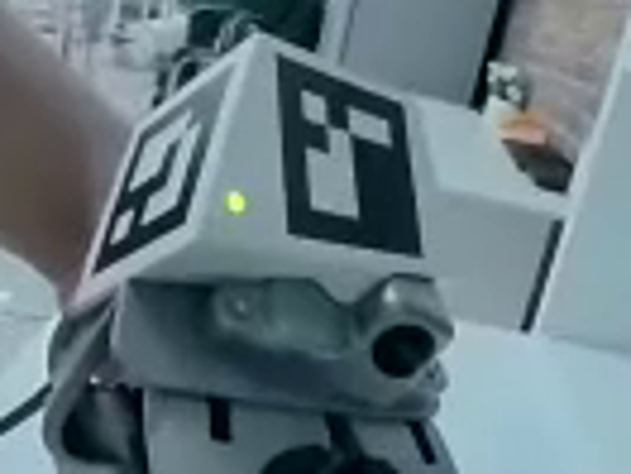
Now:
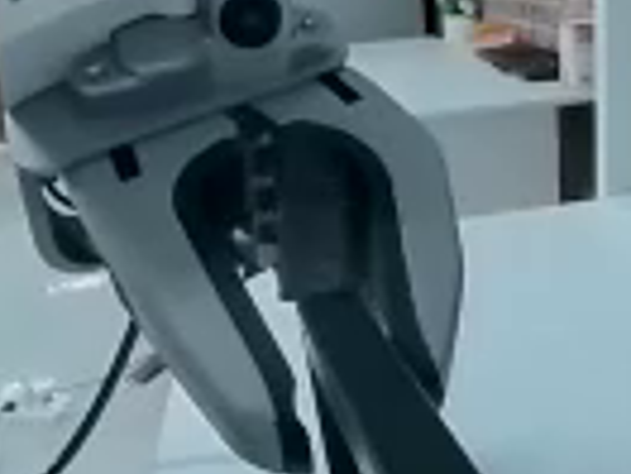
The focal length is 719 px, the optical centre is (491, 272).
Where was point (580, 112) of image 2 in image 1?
[558, 236]
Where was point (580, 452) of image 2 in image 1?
out of view
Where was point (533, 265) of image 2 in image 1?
hidden
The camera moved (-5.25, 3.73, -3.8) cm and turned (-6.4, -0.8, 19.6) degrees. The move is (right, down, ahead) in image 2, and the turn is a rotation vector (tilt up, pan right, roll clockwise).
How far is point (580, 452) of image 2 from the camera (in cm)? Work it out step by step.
Same point in image 1: out of view, so can't triangulate
Estimated depth ~ 36.0 cm
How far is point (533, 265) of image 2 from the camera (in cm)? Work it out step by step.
Same point in image 1: hidden, so can't triangulate
Estimated depth ~ 56.0 cm
